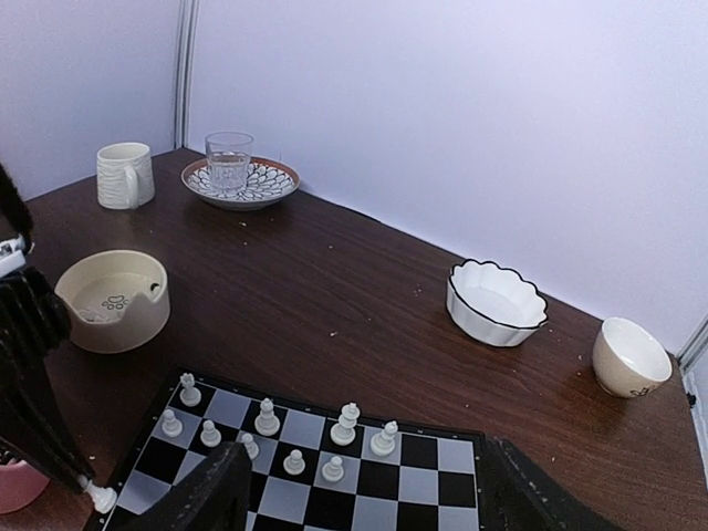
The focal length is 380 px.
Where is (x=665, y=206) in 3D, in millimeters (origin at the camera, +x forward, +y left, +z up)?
(445, -475, 87)

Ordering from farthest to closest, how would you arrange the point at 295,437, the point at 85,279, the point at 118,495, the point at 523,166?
1. the point at 523,166
2. the point at 85,279
3. the point at 295,437
4. the point at 118,495

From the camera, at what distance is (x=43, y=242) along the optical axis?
1.324 feet

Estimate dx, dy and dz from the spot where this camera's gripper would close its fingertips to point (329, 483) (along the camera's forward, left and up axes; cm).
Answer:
(14.7, 2.4, -10.6)

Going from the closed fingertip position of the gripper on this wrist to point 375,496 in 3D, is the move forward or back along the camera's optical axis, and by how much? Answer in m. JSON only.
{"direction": "forward", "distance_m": 0.145}

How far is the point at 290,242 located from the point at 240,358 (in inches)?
9.05

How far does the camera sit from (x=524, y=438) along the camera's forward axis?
0.32 metres

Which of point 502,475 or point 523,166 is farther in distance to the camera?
point 523,166

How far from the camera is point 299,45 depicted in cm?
61.0

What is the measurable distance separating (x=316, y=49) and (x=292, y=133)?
0.561 feet

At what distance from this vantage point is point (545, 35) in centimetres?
43.6

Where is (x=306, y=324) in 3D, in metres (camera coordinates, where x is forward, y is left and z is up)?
(0.403, 0.057, -0.068)

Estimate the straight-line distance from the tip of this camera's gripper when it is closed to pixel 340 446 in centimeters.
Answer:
19.9

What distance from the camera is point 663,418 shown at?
358 mm

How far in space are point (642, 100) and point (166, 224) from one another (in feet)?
2.41

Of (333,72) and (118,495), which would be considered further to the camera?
(333,72)

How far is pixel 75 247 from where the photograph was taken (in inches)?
16.31

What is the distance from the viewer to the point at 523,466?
0.240 feet

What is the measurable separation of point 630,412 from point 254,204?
2.004 feet

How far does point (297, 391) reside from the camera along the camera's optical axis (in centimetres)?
32.6

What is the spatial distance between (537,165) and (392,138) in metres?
0.24

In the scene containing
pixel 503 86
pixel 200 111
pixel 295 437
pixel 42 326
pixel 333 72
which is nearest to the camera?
pixel 42 326

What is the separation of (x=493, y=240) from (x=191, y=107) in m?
0.73

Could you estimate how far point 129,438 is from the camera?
23.8cm

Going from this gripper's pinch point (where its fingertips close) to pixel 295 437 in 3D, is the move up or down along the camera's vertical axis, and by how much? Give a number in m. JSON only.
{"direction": "down", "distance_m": 0.082}

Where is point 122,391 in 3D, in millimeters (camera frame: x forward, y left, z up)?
(274, 211, -114)
